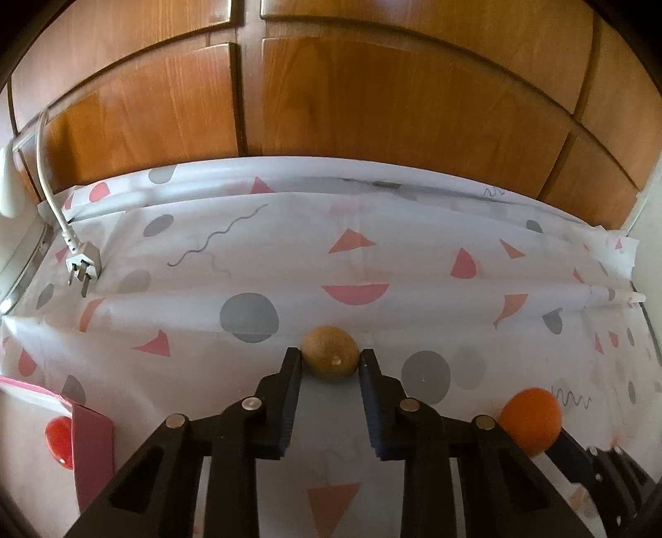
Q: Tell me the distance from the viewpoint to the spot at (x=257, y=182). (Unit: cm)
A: Around 21.2cm.
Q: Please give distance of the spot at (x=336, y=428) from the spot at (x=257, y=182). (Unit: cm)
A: Around 20.5cm.
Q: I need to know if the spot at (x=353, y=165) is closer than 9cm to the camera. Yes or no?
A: No.
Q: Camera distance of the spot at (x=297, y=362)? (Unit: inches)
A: Around 4.2in.
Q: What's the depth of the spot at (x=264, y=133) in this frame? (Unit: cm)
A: Around 20.1cm.
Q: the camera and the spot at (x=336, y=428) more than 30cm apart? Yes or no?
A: No.
